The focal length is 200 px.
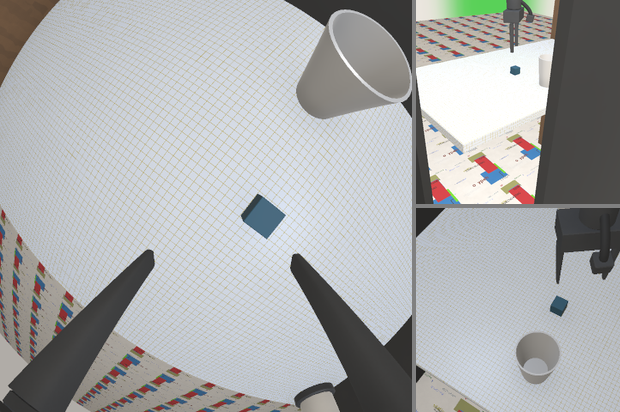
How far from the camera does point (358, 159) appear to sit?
181mm

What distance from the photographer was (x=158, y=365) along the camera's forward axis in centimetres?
124.5

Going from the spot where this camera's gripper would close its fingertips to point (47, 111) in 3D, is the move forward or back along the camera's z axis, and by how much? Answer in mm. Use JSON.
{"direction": "forward", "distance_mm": 87}

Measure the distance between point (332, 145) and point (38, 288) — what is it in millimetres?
2148

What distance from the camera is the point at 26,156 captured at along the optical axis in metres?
0.220

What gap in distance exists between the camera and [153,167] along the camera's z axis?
0.204 m

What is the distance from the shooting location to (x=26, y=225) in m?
0.238

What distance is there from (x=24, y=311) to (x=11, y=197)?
7.895 feet

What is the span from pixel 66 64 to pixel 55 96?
0.170ft

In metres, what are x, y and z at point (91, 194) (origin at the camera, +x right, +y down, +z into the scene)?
(-0.140, -0.013, 0.216)

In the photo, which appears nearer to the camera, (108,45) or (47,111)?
(108,45)

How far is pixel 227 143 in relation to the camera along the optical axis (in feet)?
0.635

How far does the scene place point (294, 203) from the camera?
19.6 centimetres

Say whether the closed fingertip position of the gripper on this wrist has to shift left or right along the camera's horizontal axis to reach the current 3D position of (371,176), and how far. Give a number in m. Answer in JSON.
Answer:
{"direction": "right", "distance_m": 0.188}

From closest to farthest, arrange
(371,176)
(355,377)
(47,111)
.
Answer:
(355,377), (371,176), (47,111)

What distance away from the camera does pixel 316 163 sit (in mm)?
187

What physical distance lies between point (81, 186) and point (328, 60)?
27.7 cm

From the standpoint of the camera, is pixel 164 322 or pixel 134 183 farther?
pixel 164 322

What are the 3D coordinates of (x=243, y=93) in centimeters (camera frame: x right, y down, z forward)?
(3.7, -11.7, 18.4)

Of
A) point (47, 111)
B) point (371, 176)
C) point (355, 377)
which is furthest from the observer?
point (47, 111)

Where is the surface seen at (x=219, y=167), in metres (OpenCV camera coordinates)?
(0.014, -0.038, 0.198)

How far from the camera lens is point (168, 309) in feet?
0.756

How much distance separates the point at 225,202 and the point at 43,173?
10.21 inches

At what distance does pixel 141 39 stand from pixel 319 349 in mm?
513

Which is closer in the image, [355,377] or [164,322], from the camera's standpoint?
[355,377]

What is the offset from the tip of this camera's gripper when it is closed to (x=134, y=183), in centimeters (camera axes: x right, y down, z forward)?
(-8.9, -5.9, 9.0)

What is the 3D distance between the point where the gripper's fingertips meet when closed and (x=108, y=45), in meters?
0.295
